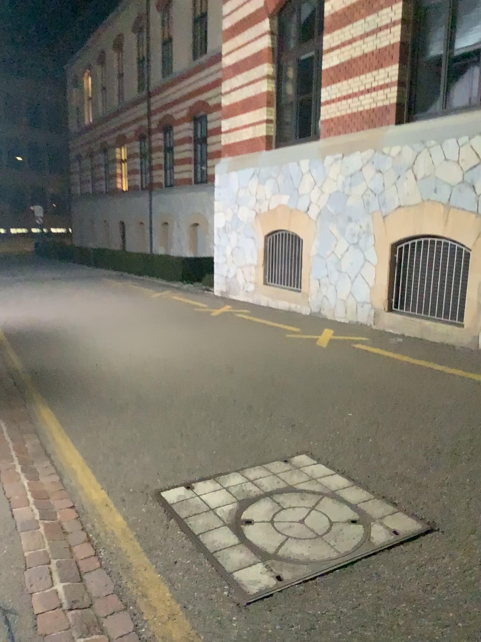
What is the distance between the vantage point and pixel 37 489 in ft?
10.1

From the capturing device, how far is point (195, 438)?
3.87 m

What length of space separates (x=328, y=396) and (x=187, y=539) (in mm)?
2435

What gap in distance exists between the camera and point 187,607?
2146mm

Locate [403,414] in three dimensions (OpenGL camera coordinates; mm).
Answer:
(1318, -803, -4277)

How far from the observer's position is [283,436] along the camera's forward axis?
3891mm

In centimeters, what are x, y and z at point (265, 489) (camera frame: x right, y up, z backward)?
(15, -101, -306)

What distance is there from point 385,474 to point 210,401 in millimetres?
1841

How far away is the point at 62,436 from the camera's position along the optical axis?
3.94 meters

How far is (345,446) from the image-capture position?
3689mm

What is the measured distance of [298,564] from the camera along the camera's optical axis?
2385mm

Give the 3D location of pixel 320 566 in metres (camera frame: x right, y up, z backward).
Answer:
(0.36, -1.12, -2.37)

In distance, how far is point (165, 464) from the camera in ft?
11.4

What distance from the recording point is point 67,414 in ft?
14.4

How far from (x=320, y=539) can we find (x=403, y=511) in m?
0.54

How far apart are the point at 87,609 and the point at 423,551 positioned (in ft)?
4.96

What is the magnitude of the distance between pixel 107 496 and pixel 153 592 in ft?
2.97
